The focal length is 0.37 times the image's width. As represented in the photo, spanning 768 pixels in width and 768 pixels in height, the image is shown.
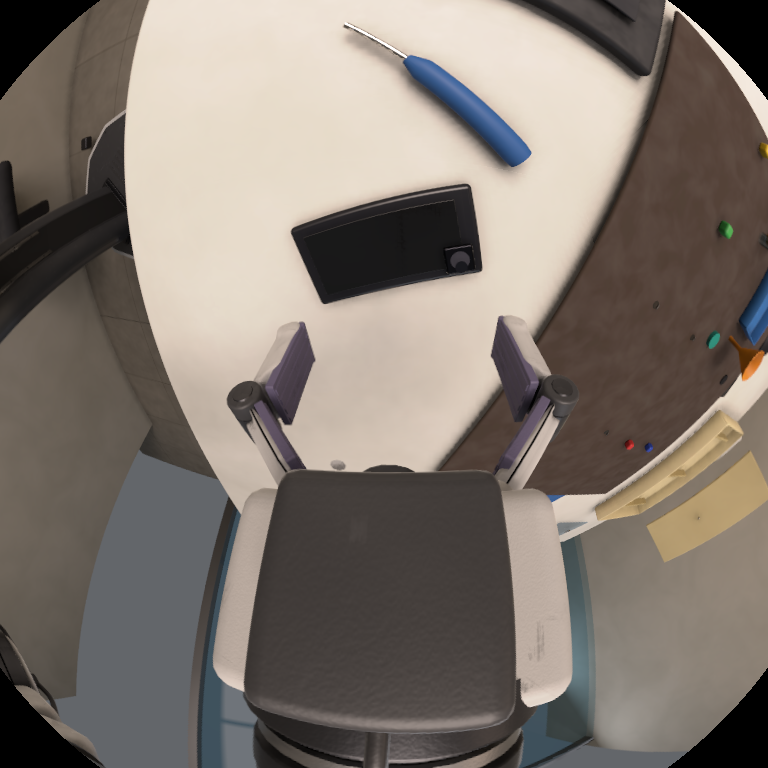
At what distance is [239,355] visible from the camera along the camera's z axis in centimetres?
35.9

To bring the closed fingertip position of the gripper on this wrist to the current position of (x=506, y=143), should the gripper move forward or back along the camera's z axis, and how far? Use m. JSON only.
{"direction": "forward", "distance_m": 0.019}

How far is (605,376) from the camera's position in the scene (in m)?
0.33

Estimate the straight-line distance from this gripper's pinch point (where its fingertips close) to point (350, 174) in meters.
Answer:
0.18

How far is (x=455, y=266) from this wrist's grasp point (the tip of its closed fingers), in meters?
0.15

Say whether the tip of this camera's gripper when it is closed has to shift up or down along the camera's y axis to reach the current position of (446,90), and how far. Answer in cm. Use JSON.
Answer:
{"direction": "up", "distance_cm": 19.5}

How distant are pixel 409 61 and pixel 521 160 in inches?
4.67

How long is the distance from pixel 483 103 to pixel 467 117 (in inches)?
0.74

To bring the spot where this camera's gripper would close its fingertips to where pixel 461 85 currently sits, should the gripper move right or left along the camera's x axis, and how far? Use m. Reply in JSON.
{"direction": "right", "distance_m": 0.049}

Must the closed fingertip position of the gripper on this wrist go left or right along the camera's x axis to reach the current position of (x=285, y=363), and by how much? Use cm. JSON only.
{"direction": "left", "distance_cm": 4.8}

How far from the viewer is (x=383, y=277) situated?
26.4 cm

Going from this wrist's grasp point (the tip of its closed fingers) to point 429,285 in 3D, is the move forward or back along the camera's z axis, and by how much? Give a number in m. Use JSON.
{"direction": "forward", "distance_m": 0.146}

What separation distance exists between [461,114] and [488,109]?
0.02 m

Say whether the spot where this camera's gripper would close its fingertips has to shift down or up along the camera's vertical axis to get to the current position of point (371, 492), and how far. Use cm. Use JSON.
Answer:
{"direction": "down", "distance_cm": 3.5}

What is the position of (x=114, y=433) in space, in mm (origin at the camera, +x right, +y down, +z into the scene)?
(-1954, 359, 1415)

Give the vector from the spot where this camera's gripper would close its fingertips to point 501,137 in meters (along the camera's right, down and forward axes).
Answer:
(0.082, -0.169, 0.016)

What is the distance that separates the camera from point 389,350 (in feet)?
1.13

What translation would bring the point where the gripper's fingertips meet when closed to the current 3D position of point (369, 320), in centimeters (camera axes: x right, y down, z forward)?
(-2.4, -5.0, 18.0)

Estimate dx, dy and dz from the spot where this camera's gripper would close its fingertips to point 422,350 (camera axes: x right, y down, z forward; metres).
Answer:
(0.038, -0.019, 0.207)

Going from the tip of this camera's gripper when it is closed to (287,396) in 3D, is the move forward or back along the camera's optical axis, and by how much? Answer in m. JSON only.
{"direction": "back", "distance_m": 0.020}
